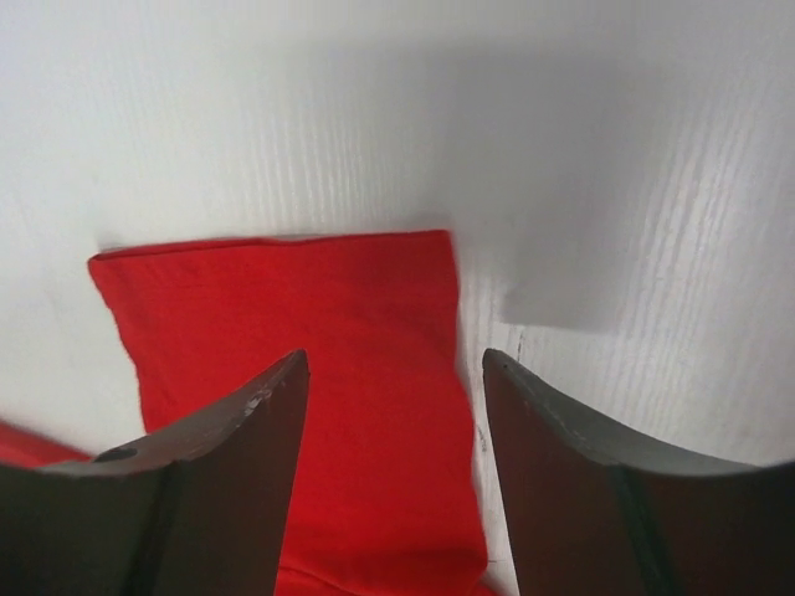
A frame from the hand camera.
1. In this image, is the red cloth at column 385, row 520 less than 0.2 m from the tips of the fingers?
yes
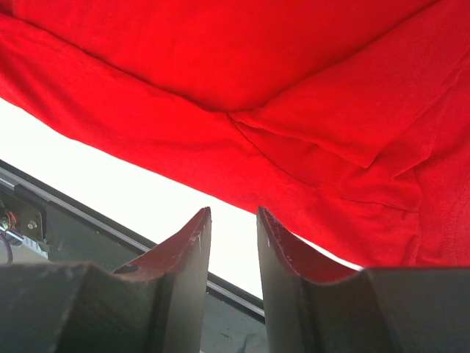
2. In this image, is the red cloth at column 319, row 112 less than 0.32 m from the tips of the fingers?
yes
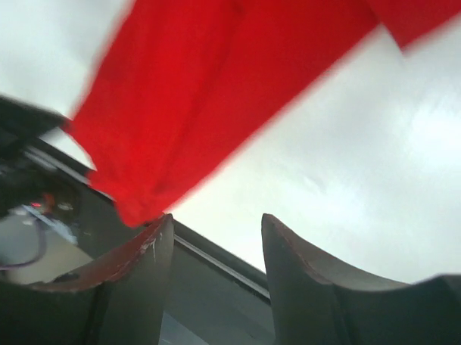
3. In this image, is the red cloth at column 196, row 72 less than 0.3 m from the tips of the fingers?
yes
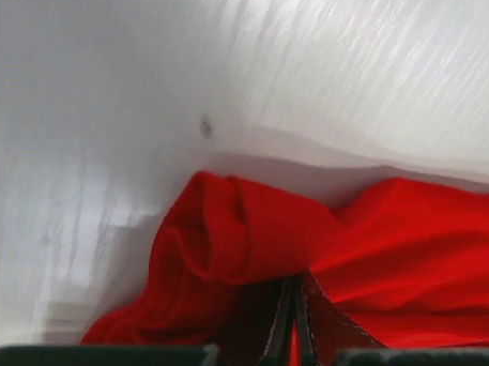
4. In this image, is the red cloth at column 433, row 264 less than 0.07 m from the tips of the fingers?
yes
